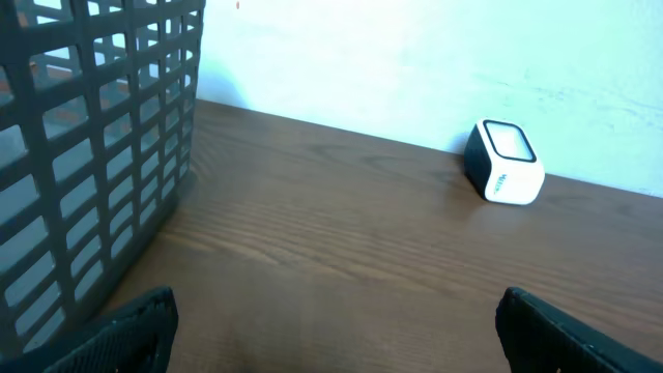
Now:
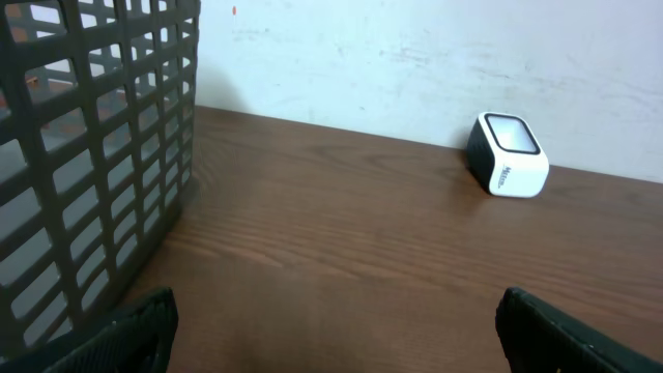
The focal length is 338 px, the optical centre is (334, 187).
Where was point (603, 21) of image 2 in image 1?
[603, 33]
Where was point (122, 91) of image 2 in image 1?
[124, 81]
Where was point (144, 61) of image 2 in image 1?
[148, 52]
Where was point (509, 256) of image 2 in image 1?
[502, 262]
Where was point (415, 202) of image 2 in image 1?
[412, 205]
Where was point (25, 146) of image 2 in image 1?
[26, 132]
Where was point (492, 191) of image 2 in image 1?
[488, 197]
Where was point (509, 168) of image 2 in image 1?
[505, 175]
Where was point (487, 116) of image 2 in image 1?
[485, 122]
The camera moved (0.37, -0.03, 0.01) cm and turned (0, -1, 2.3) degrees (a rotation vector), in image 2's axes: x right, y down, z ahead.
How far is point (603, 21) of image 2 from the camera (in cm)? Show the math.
In image 1: (603, 33)
Lens distortion: small
Without the rotation = (603, 33) rotated by (0, 1, -2.3) degrees = (606, 20)
Disparity in x = 606 − 603 = 3 px, too small to triangulate
Estimated depth ≈ 51.2 cm
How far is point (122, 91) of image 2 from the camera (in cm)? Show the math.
In image 1: (124, 81)
Lens distortion: small
Without the rotation = (124, 81) rotated by (0, 1, -2.3) degrees = (128, 90)
Disparity in x = 128 − 122 = 6 px, too small to triangulate
Estimated depth ≈ 19.8 cm
